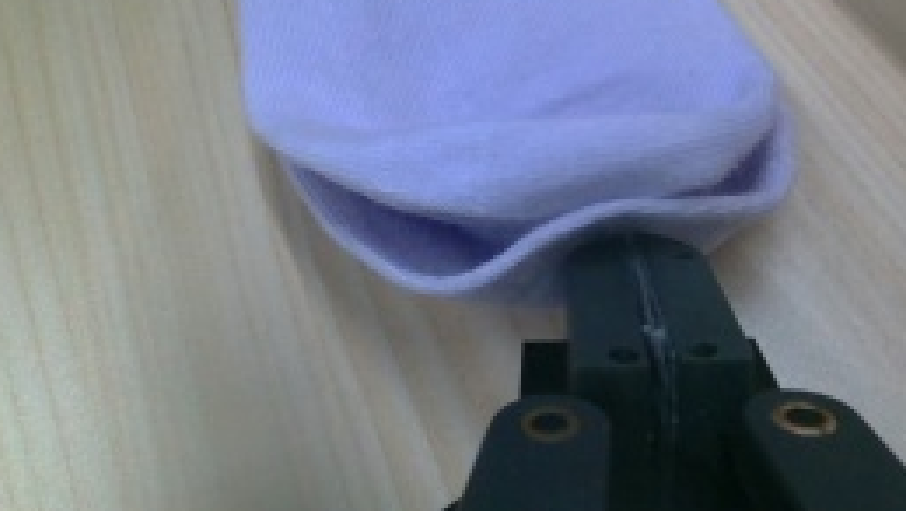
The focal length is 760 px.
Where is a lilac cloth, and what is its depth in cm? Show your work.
Location: (515, 99)
Edges: (246, 68), (767, 68)
Size in the image = 767 − 246 = 521 px
Physical size ≈ 8.1 cm
Depth = focal length × physical size ÷ size in the image = 760 × 8.1 ÷ 521 = 11.8 cm
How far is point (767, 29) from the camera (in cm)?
13.7
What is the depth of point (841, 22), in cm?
13.7
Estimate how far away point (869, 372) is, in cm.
10.8
